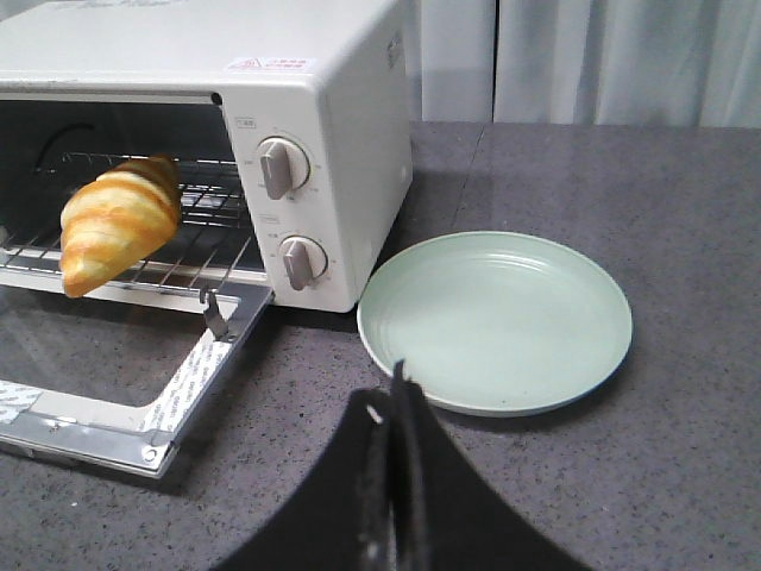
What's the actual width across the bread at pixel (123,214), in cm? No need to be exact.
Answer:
roughly 7 cm
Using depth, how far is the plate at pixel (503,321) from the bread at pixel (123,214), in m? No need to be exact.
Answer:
roughly 0.29 m
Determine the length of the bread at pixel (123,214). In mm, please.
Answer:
roughly 107 mm
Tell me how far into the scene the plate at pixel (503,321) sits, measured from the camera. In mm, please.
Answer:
roughly 452 mm
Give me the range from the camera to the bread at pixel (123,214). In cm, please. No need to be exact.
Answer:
roughly 41 cm
